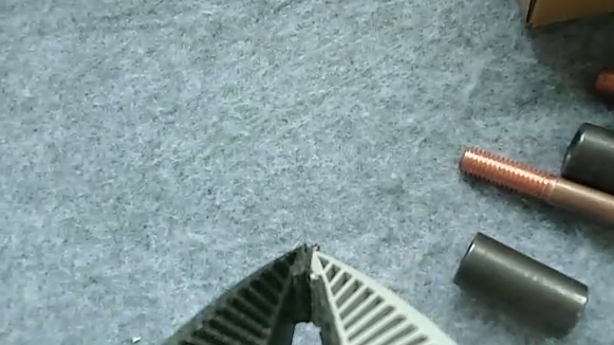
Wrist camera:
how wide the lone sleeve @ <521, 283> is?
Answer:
about 0.6 in
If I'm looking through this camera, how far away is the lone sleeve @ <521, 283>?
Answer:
about 5.4 in
